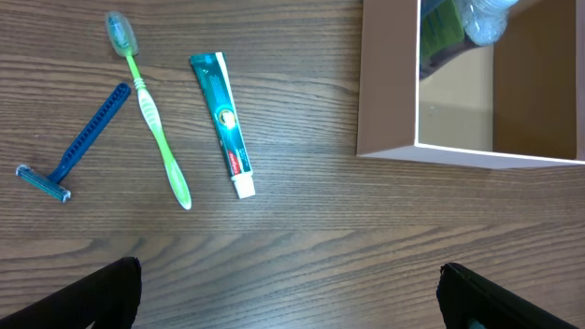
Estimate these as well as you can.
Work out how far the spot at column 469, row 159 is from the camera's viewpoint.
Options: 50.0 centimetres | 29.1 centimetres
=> 29.1 centimetres
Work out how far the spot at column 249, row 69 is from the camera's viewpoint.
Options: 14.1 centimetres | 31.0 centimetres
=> 31.0 centimetres
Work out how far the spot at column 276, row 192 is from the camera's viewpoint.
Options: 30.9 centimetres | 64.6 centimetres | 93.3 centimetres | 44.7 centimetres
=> 30.9 centimetres
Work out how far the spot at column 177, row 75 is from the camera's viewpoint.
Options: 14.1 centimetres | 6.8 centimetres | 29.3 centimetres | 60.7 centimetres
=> 29.3 centimetres
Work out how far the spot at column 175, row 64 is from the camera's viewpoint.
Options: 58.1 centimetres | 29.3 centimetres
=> 29.3 centimetres
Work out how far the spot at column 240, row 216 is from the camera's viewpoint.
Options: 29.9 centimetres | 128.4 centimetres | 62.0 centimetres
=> 29.9 centimetres
